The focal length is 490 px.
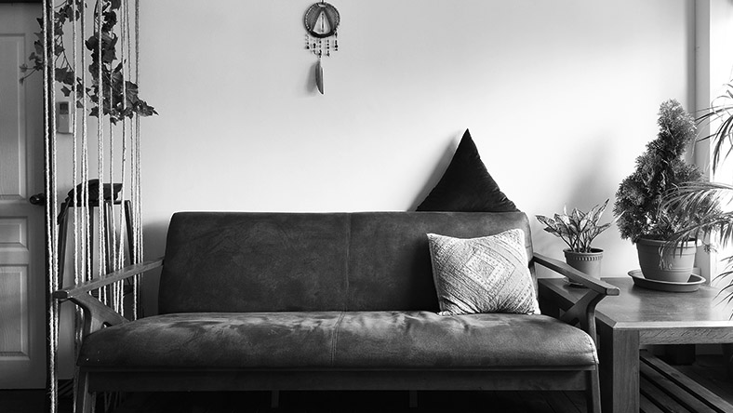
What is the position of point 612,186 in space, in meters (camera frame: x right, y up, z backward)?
(1.41, 0.11, -2.80)

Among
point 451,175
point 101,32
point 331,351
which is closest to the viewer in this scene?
point 331,351

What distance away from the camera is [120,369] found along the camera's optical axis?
185 cm

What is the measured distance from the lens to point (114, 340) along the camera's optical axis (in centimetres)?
186

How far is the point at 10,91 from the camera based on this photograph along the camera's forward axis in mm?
2607

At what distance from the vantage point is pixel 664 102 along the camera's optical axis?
8.47 feet

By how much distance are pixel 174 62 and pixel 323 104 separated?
852mm

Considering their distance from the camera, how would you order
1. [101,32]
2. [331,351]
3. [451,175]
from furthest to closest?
[451,175] → [101,32] → [331,351]

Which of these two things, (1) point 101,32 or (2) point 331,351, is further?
(1) point 101,32

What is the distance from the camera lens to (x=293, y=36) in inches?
108

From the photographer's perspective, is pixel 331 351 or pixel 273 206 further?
pixel 273 206

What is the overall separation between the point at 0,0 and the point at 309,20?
5.33 feet

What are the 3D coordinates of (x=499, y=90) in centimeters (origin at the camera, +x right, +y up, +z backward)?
(75, 66, -278)

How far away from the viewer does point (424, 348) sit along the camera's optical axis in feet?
6.05

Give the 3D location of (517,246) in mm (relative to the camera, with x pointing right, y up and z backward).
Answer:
(704, -189, -2277)

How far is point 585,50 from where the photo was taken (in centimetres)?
279

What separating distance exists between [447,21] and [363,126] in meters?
0.76

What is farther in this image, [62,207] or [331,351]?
[62,207]

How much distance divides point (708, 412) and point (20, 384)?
334cm

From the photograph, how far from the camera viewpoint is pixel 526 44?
2.78m

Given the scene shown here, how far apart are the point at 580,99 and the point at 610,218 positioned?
70 cm

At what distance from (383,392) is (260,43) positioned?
1973 mm

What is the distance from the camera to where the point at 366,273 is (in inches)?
95.3
